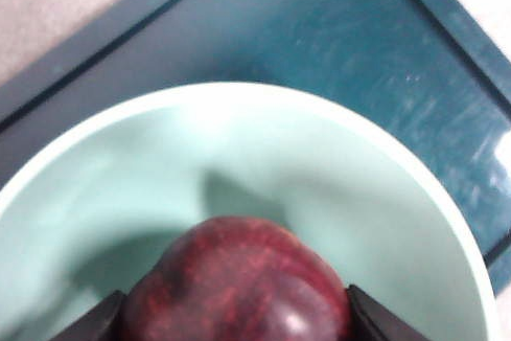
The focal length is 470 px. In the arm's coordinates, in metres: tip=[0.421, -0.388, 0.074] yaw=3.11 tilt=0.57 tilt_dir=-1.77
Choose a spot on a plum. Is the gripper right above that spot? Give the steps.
Plum: pixel (239, 328)
Where the gripper would land: (241, 302)
Gap right in the picture ≈ -0.003 m
Gap up in the picture ≈ -0.005 m
Picture right, in the arm's axes = (cos(yaw), sin(yaw)) = (cos(3.11), sin(3.11)) = (-1.000, 0.032)
Picture up, in the arm's axes = (-sin(yaw), cos(yaw)) = (-0.032, -1.000)
Move = gap right * picture right + gap up * picture up = -0.003 * (-1.000, 0.032) + (-0.005) * (-0.032, -1.000) = (0.003, 0.005) m
Goal = tip + move = (0.421, -0.388) + (0.003, 0.005) = (0.424, -0.383) m
Length of the move = sqrt(0.003^2 + 0.005^2) = 0.006 m
Lined up (within 0.02 m)? 0.006 < 0.02, so yes
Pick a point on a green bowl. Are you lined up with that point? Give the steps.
Green bowl: pixel (31, 218)
Where the gripper would land: (241, 302)
Gap right in the picture ≈ -0.050 m
Gap up in the picture ≈ 0.020 m
Picture right, in the arm's axes = (cos(yaw), sin(yaw)) = (cos(3.11), sin(3.11)) = (-1.000, 0.032)
Picture up, in the arm's axes = (-sin(yaw), cos(yaw)) = (-0.032, -1.000)
Move = gap right * picture right + gap up * picture up = -0.050 * (-1.000, 0.032) + 0.020 * (-0.032, -1.000) = (0.049, -0.022) m
Goal = tip + move = (0.421, -0.388) + (0.049, -0.022) = (0.470, -0.410) m
Length of the move = sqrt(0.049^2 + (-0.022)^2) = 0.054 m
Lined up (within 0.02 m)? 0.054 >= 0.02, so no
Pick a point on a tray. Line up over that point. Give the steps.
Tray: pixel (396, 52)
Where the gripper would land: (241, 302)
Gap right in the picture ≈ 0.063 m
Gap up in the picture ≈ 0.089 m
Picture right, in the arm's axes = (cos(yaw), sin(yaw)) = (cos(3.11), sin(3.11)) = (-1.000, 0.032)
Picture up, in the arm's axes = (-sin(yaw), cos(yaw)) = (-0.032, -1.000)
Move = gap right * picture right + gap up * picture up = 0.063 * (-1.000, 0.032) + 0.089 * (-0.032, -1.000) = (-0.066, -0.087) m
Goal = tip + move = (0.421, -0.388) + (-0.066, -0.087) = (0.355, -0.475) m
Length of the move = sqrt((-0.066)^2 + (-0.087)^2) = 0.109 m
Lined up before moving (within 0.02 m)? 0.109 >= 0.02, so no
